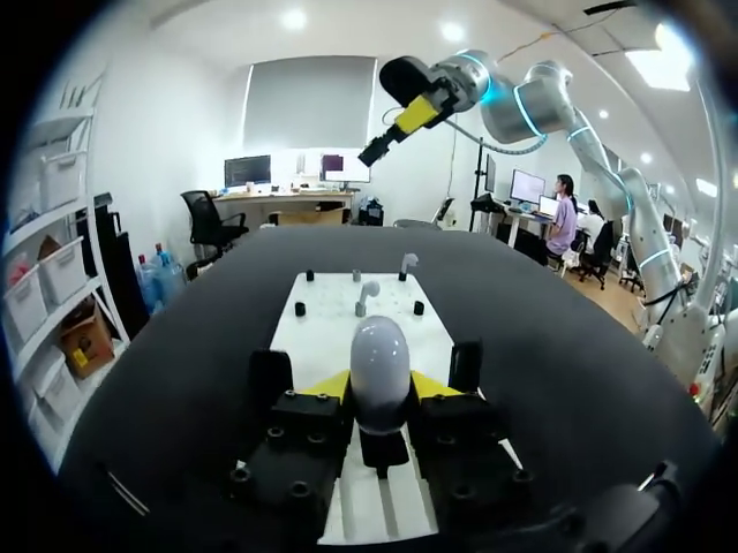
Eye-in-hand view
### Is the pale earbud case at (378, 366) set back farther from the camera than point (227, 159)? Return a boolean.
False

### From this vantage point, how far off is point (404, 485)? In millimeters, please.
Estimated at 91 mm.

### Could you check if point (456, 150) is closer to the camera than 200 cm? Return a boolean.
False

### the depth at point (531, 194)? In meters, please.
That's 2.395 m.

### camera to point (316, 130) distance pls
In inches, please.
Point (316, 130) sits about 91.6 in away.

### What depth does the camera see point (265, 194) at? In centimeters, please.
That's 207.2 cm.

